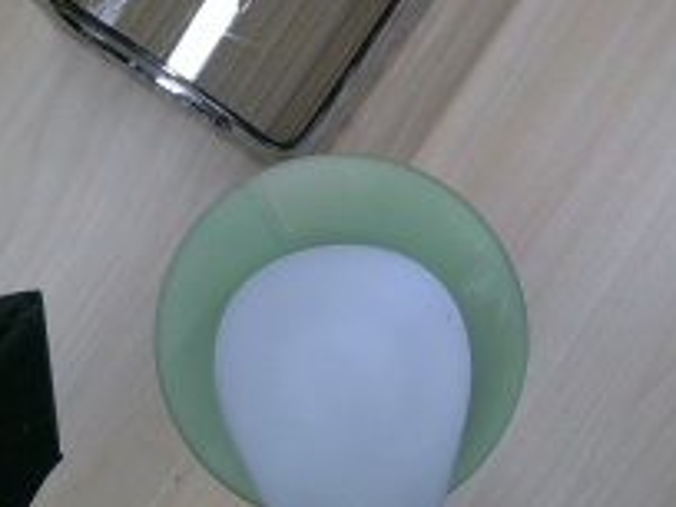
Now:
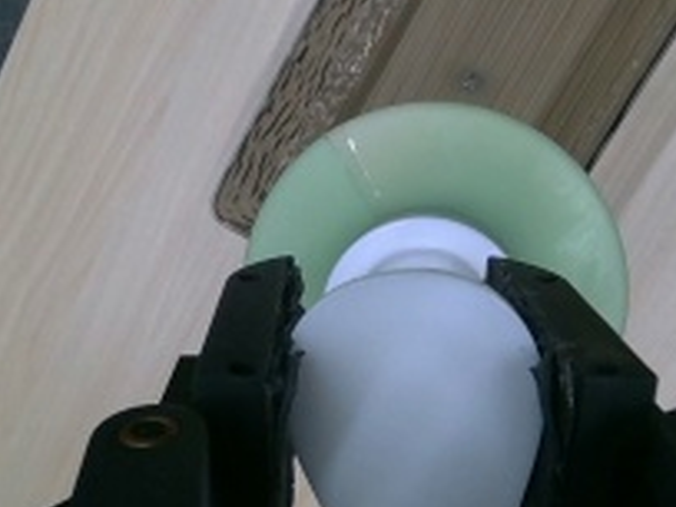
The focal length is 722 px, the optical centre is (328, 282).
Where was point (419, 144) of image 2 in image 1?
moved
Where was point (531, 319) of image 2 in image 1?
on the gripper
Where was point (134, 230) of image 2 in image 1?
out of view
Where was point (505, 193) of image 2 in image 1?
moved
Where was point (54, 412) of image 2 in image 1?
out of view
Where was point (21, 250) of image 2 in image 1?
out of view
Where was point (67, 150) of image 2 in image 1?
out of view
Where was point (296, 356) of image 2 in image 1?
on the gripper
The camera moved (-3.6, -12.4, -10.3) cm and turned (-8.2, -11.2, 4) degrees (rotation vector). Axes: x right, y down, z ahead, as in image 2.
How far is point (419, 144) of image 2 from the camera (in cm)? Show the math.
In image 1: it moved, so can't triangulate
Estimated depth ≈ 15.3 cm
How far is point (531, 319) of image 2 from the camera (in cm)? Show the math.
In image 1: it moves with the camera, so can't triangulate
Estimated depth ≈ 9.5 cm
